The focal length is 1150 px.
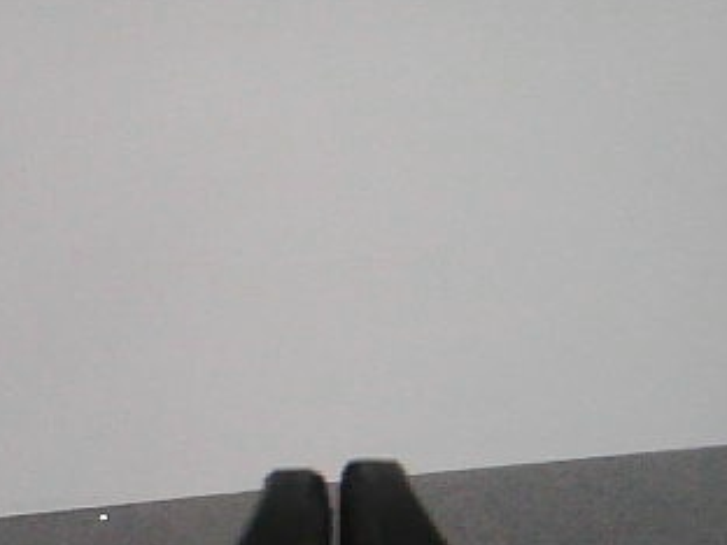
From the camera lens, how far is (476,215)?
646 mm

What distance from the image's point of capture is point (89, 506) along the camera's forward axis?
25.49 inches

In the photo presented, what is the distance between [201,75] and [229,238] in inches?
3.60

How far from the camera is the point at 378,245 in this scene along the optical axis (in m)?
0.645

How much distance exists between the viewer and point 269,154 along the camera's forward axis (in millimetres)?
634

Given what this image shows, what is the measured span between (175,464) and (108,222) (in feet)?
0.472

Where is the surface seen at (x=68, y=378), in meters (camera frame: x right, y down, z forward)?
(-0.167, 0.060, 0.647)

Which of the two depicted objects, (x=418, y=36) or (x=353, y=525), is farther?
(x=418, y=36)

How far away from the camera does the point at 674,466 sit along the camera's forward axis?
23.87 inches

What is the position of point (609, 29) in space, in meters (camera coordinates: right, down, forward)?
(0.135, -0.134, 0.636)

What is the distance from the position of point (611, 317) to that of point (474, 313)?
3.09 inches

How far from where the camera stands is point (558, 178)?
64.6 centimetres

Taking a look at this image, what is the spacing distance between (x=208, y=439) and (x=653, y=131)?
305mm

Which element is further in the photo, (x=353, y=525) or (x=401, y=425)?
(x=401, y=425)

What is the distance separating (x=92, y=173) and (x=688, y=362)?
1.162 ft

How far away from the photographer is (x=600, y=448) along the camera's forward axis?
2.180 ft

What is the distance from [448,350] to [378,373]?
1.65 inches

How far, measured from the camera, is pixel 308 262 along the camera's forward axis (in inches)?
25.37

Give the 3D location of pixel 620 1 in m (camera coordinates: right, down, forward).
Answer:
(0.141, -0.149, 0.634)

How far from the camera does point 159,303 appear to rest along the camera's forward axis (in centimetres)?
64.3

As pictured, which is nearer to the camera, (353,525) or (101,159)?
(353,525)
